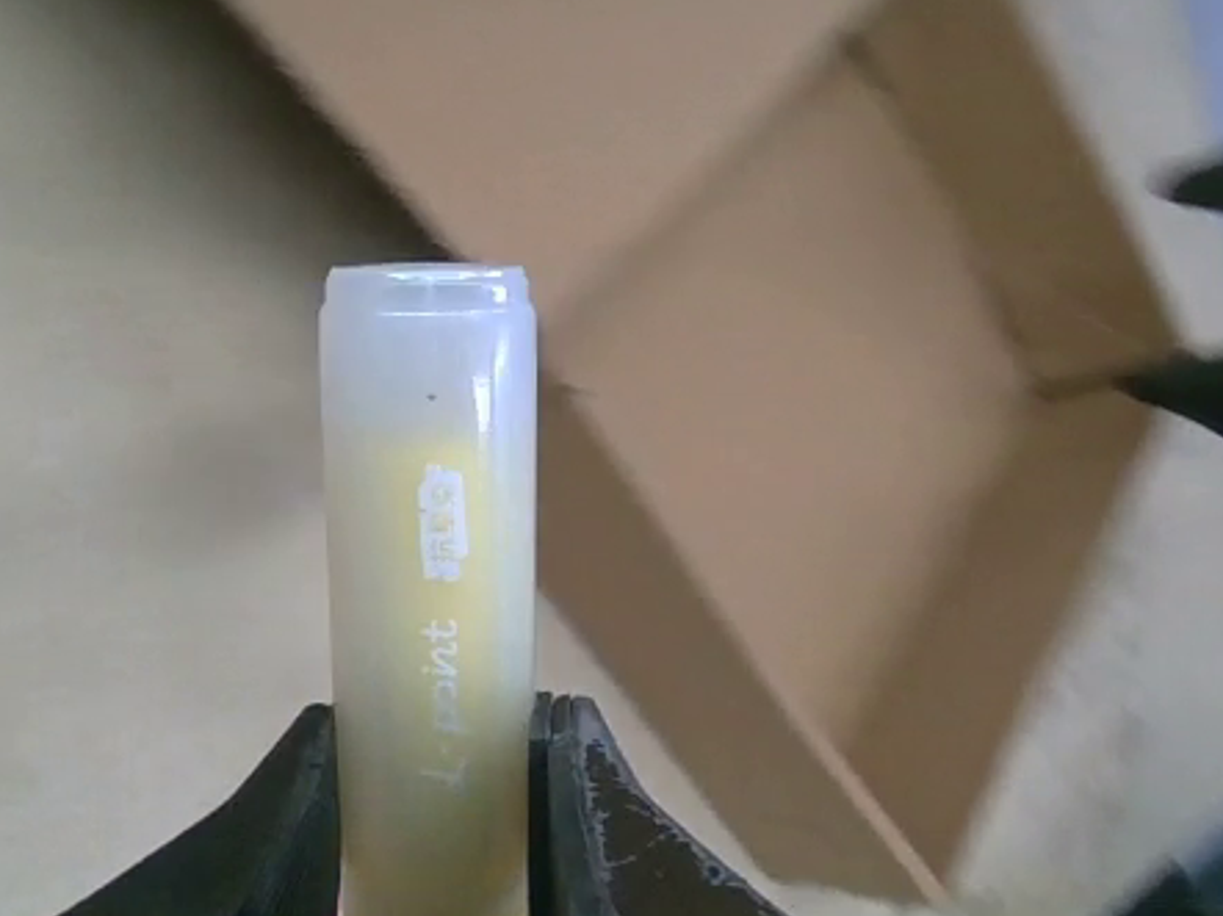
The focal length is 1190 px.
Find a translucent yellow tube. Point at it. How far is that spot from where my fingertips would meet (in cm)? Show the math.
Where the fingertips would meet: pixel (457, 715), depth ≈ 14.8 cm
Translucent yellow tube: pixel (433, 482), depth ≈ 11.8 cm
Ahead = object depth - fingertip depth = 11.8 - 14.8 = -3.0 cm
Right of the fingertips ≈ -0.1 cm
Down from the fingertips ≈ -2.8 cm
Straight-line distance = √(ahead² + right² + down²) = √((-3.0)² + (-0.1)² + (-2.8)²) = 4.1 cm
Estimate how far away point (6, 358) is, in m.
0.250
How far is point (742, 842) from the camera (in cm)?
36.7
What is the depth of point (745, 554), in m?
0.380
